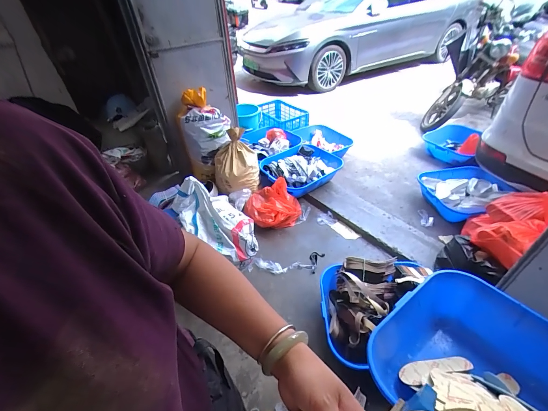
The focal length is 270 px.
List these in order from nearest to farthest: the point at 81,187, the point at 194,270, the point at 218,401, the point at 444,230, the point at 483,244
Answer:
the point at 81,187 < the point at 194,270 < the point at 218,401 < the point at 483,244 < the point at 444,230

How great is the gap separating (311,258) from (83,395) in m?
1.591

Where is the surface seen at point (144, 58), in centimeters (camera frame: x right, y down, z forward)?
(-90.9, -103.0, 185.5)

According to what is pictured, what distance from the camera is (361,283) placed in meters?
1.257

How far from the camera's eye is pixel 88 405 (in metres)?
0.165

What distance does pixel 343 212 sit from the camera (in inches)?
76.99

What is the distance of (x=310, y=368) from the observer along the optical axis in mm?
293

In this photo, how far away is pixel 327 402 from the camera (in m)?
0.266

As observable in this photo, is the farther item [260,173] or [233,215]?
[260,173]

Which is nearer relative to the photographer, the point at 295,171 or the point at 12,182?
the point at 12,182

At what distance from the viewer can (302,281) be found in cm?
160.6

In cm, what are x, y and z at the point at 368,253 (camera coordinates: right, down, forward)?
(61.0, 31.3, 171.9)

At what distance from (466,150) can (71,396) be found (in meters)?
2.952

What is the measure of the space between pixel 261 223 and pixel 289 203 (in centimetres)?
25.0

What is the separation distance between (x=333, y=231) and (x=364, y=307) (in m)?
0.799

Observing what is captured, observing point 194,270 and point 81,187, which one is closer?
point 81,187

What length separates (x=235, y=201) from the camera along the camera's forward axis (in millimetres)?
2030

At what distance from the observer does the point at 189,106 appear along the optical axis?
207.2cm

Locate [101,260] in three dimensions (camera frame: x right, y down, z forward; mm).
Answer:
(-125, 40, 193)

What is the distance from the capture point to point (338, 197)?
2.109 meters

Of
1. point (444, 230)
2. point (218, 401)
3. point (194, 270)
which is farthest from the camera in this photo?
point (444, 230)

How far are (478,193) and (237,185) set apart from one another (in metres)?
1.831

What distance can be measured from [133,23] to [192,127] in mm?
709
